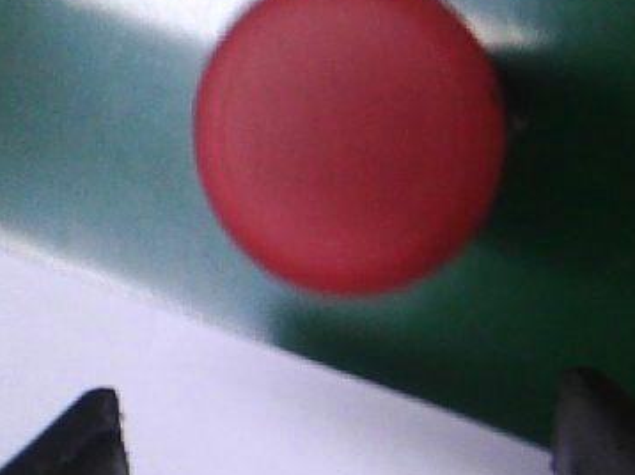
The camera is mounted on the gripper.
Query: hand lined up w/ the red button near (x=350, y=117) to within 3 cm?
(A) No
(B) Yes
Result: A
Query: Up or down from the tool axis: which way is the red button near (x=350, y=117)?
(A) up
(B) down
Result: A
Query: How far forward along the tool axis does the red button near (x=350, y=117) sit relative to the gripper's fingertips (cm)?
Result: 0.5 cm
